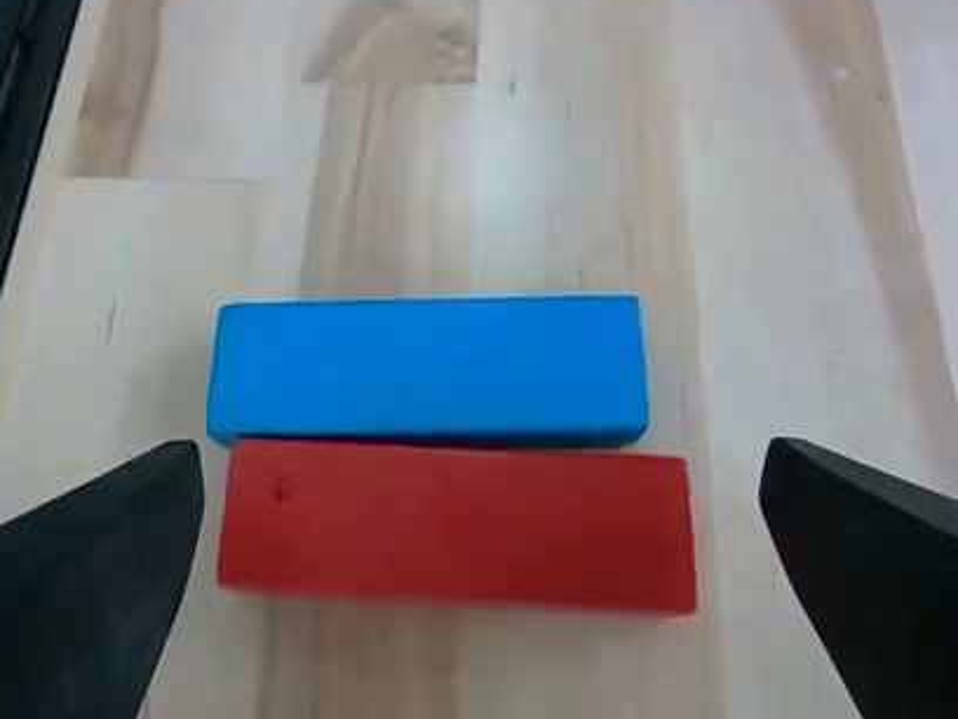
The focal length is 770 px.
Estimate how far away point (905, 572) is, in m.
0.081
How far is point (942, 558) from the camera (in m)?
0.076
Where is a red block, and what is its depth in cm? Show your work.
Position in the image: (397, 522)
Endpoints: (226, 512), (690, 536)
Apparent size = √((690 − 226)² + (536 − 512)²) = 465 px
True size ≈ 7.5 cm
Distance from the camera = focal length × true size / apparent size = 770 × 7.5 / 465 = 12.4 cm
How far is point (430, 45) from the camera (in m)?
0.175
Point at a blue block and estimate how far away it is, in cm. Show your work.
Position in the image: (513, 370)
Endpoints: (212, 371), (644, 371)
Apparent size = 644 − 212 = 432 px
True size ≈ 7.4 cm
Distance from the camera = focal length × true size / apparent size = 770 × 7.4 / 432 = 13.2 cm
